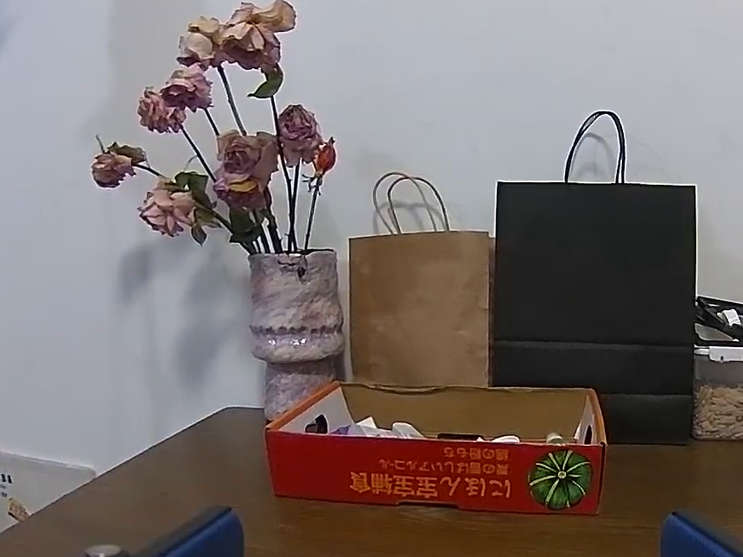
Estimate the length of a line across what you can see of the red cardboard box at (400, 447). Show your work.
Actual size ≈ 33.5 cm
Edge pixels: (265, 444), (606, 452)
Size in the image = √((606 - 265)² + (452 - 444)²) = 341 px
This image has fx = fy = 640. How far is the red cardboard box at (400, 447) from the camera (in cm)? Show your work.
Distance = focal length × actual size / size in the image = 640 × 33.5 / 341 = 62.9 cm
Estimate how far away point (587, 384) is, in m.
0.809
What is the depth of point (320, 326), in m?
0.871
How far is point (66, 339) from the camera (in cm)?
108.2
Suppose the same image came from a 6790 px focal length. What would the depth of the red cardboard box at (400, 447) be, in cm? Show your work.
Distance = focal length × actual size / size in the image = 6790 × 33.5 / 341 = 667.1 cm
